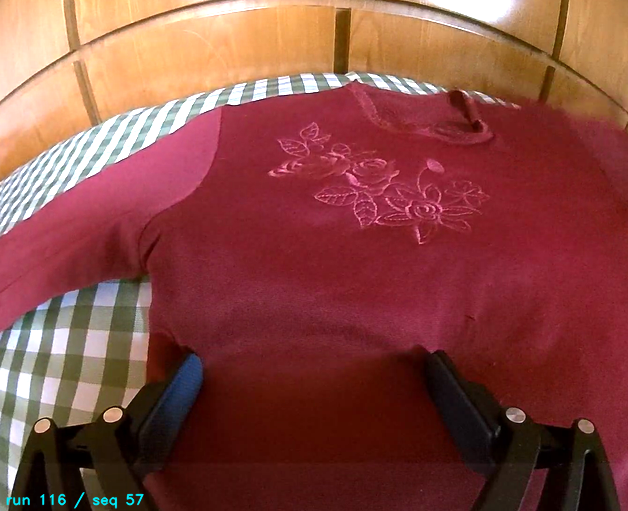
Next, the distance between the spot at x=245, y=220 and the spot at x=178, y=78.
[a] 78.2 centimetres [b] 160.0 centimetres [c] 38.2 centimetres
c
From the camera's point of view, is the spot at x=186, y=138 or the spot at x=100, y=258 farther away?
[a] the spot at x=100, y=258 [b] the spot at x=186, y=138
b
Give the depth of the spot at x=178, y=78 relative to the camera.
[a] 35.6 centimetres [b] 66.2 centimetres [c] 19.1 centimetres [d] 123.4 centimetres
a
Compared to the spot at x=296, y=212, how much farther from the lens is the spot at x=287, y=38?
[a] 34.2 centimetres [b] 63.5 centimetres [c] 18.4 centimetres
c
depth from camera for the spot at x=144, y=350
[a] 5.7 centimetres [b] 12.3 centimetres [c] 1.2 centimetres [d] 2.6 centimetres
b
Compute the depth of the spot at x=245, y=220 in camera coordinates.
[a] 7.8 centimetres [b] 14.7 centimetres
b
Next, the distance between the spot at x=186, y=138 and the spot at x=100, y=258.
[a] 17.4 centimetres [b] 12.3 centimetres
b
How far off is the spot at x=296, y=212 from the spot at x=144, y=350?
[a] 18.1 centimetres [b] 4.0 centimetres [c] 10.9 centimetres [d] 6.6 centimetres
c
